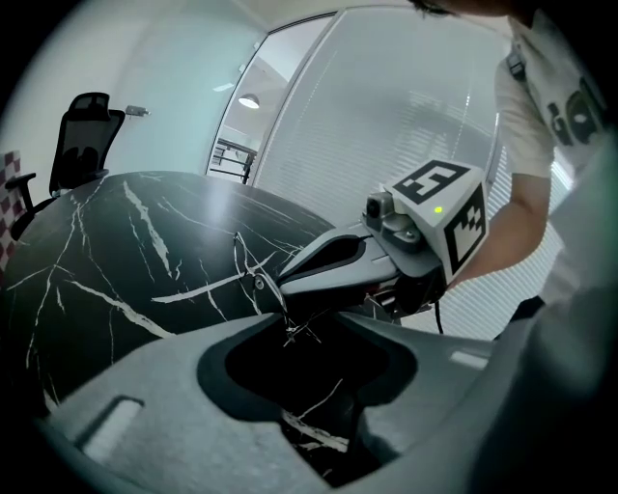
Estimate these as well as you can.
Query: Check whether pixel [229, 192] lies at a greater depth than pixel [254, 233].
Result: Yes.
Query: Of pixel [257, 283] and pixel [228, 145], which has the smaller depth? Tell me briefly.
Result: For pixel [257, 283] versus pixel [228, 145], closer to the camera is pixel [257, 283].
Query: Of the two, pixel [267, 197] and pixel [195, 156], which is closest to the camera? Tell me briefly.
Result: Checking pixel [267, 197] against pixel [195, 156], the one with less depth is pixel [267, 197].
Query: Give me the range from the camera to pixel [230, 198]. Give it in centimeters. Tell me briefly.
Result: The distance between the lens and pixel [230, 198] is 38.3 centimetres.
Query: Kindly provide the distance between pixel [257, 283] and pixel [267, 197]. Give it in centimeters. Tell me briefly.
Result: Pixel [257, 283] and pixel [267, 197] sit about 48.1 centimetres from each other.
